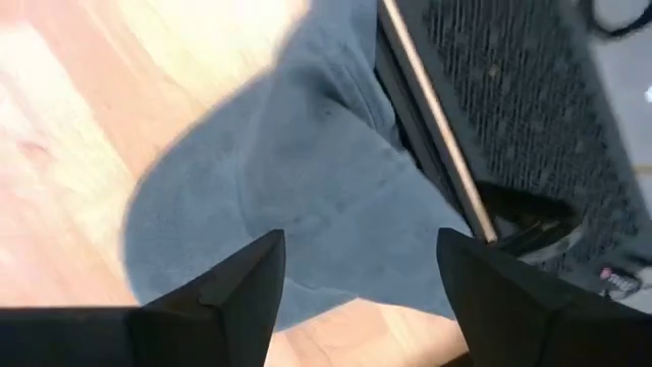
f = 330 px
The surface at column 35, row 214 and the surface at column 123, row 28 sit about 12.5 centimetres from each other.
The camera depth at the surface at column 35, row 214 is 19.8 centimetres.
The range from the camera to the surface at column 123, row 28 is 18.5 centimetres.
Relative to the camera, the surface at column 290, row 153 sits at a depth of 20.4 centimetres.
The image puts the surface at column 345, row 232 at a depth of 21.5 centimetres.
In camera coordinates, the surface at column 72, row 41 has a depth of 18.4 centimetres.
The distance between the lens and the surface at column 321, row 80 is 19.4 centimetres.
